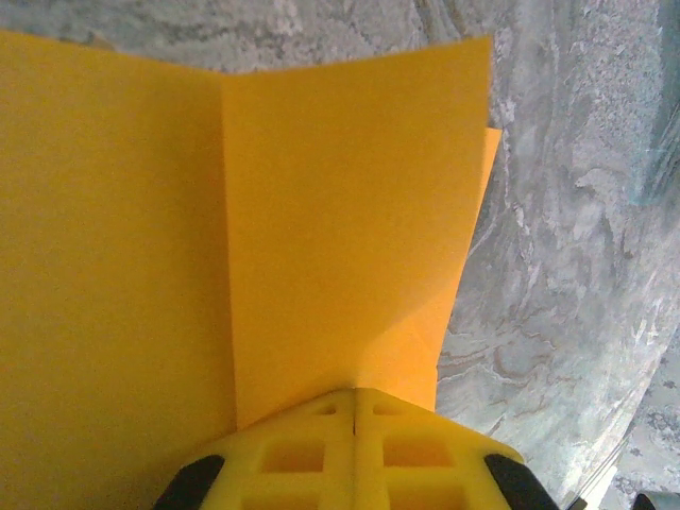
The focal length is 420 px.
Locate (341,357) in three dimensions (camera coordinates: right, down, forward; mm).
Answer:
(-1, 21, 84)

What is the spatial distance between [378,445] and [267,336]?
0.025 m

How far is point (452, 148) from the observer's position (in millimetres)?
81

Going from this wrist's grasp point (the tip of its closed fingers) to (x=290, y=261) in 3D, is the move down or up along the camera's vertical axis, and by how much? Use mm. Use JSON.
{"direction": "up", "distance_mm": 34}

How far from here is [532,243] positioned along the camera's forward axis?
0.129m

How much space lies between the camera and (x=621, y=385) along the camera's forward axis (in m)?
0.361

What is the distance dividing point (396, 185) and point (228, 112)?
0.109 ft

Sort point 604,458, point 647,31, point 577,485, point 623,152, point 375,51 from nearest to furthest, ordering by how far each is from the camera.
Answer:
point 375,51 → point 647,31 → point 623,152 → point 577,485 → point 604,458

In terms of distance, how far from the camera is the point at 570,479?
1.191ft

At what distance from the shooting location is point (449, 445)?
0.216 feet

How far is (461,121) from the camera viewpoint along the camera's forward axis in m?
0.081

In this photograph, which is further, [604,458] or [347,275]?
[604,458]

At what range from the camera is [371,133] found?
2.61 inches

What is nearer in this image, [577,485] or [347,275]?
[347,275]

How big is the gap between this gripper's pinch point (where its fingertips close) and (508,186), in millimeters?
68

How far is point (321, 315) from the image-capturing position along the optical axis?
2.98 inches

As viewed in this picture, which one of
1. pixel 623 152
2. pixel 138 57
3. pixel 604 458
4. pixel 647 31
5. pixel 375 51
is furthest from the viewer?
pixel 604 458

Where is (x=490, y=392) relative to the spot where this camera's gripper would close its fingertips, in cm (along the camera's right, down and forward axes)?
(5.2, 1.5, 5.8)

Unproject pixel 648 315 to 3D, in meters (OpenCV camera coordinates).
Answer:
(0.240, 0.047, 0.326)

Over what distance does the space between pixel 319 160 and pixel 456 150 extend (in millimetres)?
34

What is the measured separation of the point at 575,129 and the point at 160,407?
0.126 metres

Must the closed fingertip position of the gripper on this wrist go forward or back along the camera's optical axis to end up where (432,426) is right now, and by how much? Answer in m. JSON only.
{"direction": "back", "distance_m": 0.022}

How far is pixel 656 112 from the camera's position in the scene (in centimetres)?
16.2

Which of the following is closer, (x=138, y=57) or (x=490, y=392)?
(x=138, y=57)

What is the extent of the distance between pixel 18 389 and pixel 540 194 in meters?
0.124

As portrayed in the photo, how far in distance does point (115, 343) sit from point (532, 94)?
0.100 m

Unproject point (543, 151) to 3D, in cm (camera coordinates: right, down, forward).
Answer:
(5.4, -2.8, 11.2)
